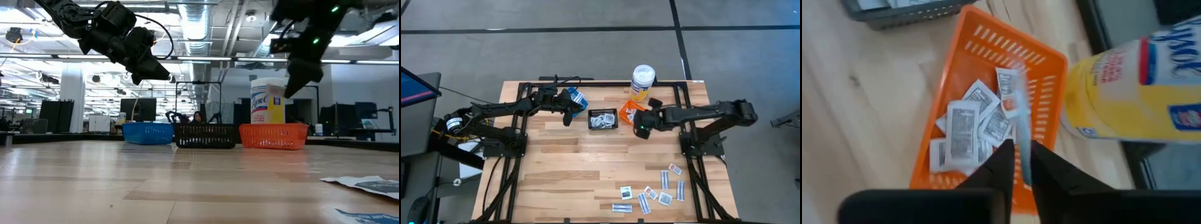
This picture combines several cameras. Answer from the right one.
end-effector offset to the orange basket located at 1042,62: Right 2.8 cm, then up 3.3 cm, then forward 10.1 cm
